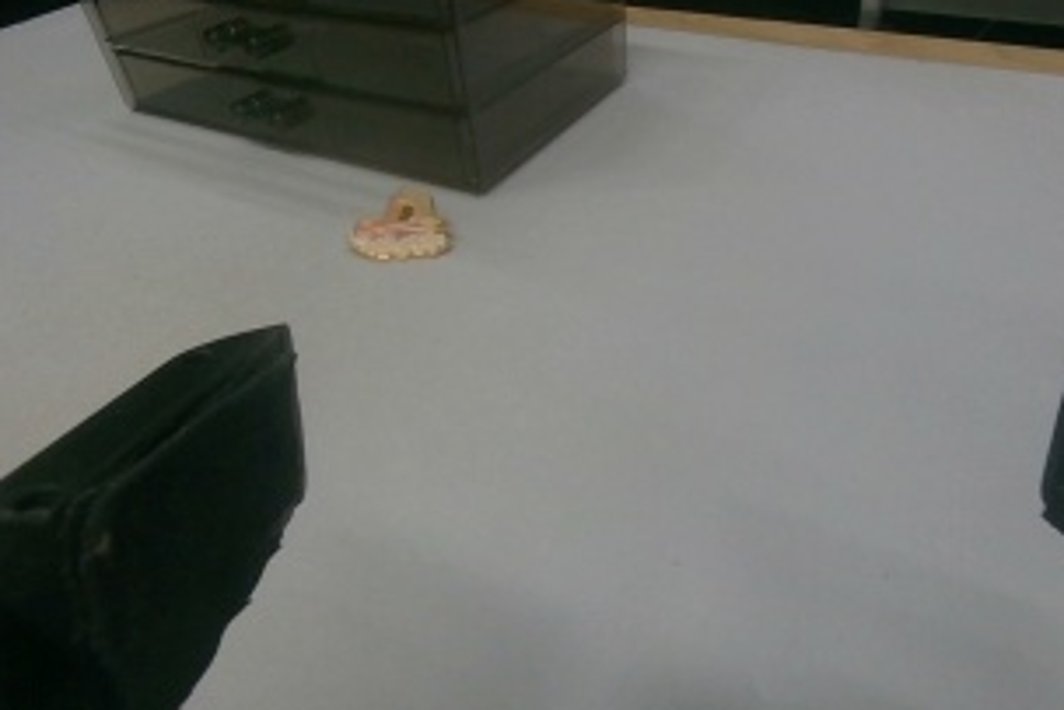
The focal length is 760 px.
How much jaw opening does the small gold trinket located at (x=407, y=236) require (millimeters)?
Around 36 mm, I'd say.
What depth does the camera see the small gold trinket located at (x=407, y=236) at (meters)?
Roughly 0.282 m.
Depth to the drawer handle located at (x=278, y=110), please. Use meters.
I'd say 0.343 m.
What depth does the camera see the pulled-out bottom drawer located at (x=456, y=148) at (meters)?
It's about 0.303 m away.
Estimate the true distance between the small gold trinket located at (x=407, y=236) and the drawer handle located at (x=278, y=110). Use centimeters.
11.5 cm
